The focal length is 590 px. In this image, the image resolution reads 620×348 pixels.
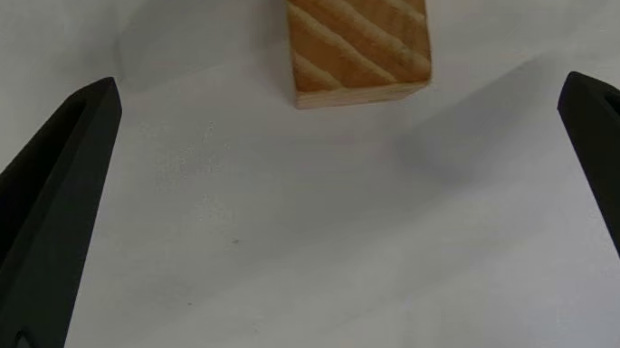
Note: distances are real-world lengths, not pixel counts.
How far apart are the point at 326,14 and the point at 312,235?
0.08 metres

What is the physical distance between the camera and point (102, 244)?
165 mm

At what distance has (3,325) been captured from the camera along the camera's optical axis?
0.07m

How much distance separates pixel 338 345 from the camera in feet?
0.71

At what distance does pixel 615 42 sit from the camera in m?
0.13

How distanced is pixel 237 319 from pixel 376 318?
47mm

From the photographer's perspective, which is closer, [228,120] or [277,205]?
[228,120]

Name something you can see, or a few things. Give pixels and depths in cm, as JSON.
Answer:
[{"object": "rectangular block", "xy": [354, 2], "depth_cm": 10.0}]

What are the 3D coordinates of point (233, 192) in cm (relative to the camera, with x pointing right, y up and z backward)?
(-2.0, -0.5, -15.4)

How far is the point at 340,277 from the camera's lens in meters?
0.18

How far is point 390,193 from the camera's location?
0.524 ft

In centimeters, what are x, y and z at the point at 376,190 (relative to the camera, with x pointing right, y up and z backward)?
(1.8, -0.4, -15.8)

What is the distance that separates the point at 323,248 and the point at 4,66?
97mm

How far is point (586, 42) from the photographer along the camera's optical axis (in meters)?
0.13

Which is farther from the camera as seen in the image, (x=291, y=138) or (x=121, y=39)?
(x=291, y=138)

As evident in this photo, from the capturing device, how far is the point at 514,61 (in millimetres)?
131

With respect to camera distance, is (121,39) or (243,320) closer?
(121,39)

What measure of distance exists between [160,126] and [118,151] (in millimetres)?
14
